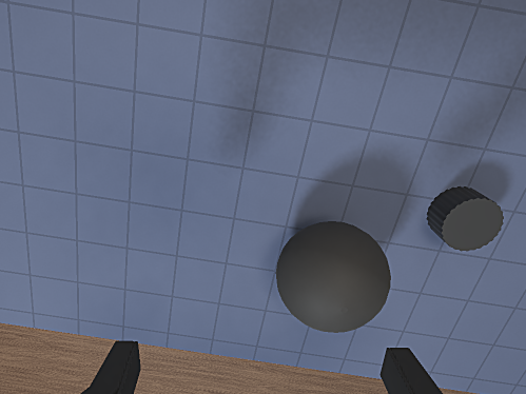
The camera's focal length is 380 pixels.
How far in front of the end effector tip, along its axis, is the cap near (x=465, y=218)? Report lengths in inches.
I'd say 1.9 inches.
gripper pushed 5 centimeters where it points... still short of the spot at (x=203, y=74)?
Yes
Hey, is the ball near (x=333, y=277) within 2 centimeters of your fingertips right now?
No
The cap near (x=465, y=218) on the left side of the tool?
No
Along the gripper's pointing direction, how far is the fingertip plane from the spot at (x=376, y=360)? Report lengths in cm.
Estimated 6.1 centimeters.
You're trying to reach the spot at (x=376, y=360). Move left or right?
Easy: right.
